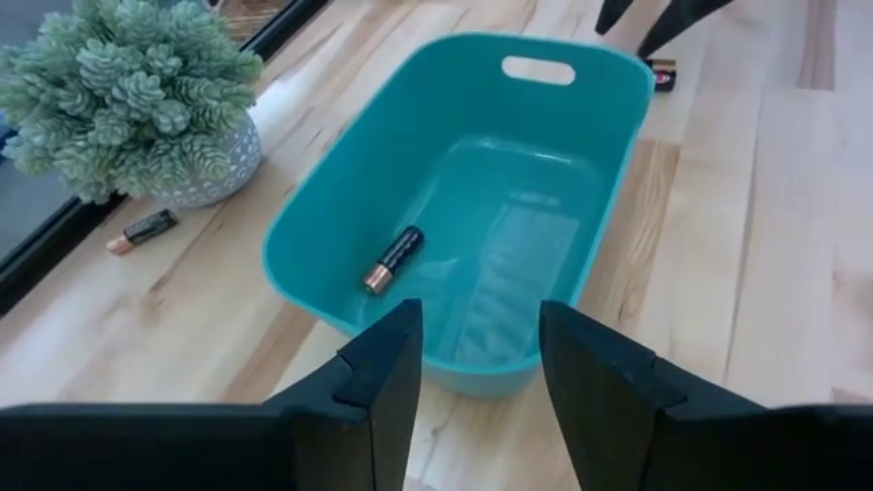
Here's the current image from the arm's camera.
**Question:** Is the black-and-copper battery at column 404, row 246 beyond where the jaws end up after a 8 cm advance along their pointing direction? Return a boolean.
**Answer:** True

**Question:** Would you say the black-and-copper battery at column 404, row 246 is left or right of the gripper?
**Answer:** Left.

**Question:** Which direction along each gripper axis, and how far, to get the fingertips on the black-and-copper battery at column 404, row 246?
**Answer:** 3.3 cm left, 3.7 cm down, 16.3 cm forward.

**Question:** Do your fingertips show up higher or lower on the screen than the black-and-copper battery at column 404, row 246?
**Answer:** Lower.

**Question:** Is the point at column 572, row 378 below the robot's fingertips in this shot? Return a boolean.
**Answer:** True.

